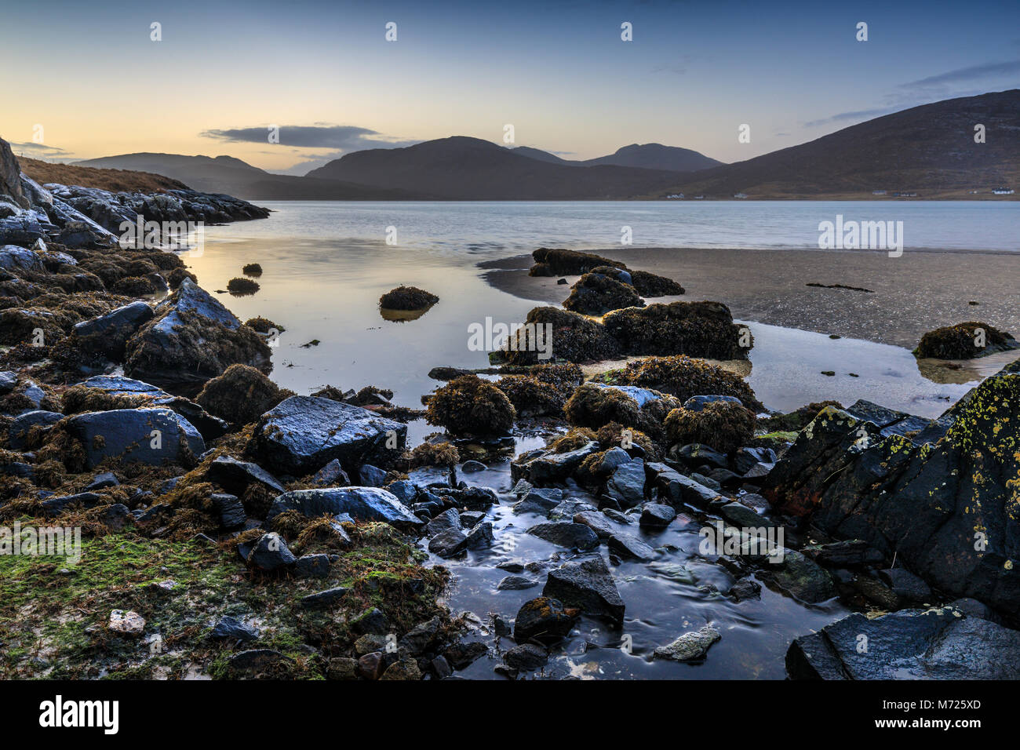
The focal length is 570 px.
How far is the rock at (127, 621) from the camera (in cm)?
395.7
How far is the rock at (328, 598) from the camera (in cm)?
446.9
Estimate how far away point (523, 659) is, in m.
4.086
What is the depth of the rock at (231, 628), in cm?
401.6
